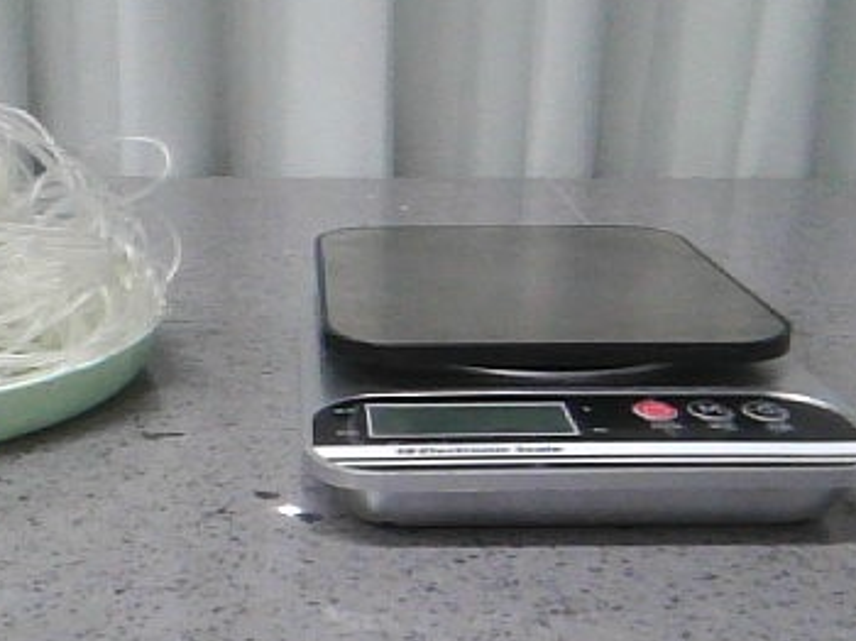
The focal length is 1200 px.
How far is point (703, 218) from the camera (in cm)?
83.1
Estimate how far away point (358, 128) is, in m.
0.752
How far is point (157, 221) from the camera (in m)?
0.775
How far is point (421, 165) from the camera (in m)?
0.834
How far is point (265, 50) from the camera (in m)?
0.801
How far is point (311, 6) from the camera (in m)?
0.744
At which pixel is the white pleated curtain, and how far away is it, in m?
(260, 42), 0.806 m
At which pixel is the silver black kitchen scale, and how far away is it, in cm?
(497, 375), 34.7 cm
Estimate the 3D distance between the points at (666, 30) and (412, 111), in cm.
17.4
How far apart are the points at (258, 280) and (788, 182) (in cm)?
36.2
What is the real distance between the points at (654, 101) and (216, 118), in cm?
29.3
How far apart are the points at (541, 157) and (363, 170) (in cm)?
11.3
